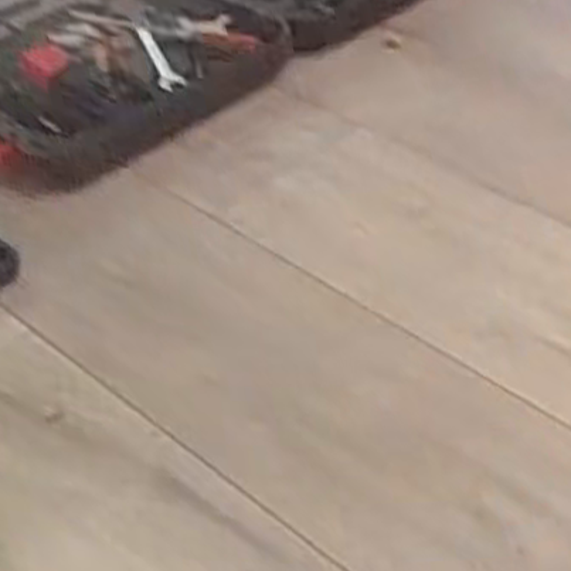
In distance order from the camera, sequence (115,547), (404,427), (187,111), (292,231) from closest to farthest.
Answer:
(115,547) < (404,427) < (292,231) < (187,111)

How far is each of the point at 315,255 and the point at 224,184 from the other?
123 mm

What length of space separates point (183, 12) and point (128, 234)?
33.0 cm

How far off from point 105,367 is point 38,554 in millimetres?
180

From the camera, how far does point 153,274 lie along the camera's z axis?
95.1 centimetres

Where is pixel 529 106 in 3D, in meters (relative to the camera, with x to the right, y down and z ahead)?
(0.239, -0.175, 1.095)

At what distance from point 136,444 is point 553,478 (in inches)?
11.87

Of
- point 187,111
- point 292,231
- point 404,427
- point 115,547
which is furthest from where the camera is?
point 187,111

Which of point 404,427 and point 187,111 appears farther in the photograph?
point 187,111

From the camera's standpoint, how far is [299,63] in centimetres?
121.7

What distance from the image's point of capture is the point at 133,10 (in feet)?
4.060

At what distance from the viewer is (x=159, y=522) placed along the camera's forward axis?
2.455 feet

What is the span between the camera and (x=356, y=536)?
0.733 m

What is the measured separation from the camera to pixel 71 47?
1.212 meters

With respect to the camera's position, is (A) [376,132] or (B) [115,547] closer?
(B) [115,547]

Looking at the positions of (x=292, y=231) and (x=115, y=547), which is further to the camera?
(x=292, y=231)

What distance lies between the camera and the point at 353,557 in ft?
2.357

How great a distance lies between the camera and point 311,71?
120.0 centimetres

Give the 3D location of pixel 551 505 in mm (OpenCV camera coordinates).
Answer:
(184, 151, 748)

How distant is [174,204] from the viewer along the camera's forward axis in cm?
102.9

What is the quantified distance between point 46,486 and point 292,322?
9.02 inches

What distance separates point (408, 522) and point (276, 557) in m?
0.096

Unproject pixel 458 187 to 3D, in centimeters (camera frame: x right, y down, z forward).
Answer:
(15.9, -9.0, 102.3)
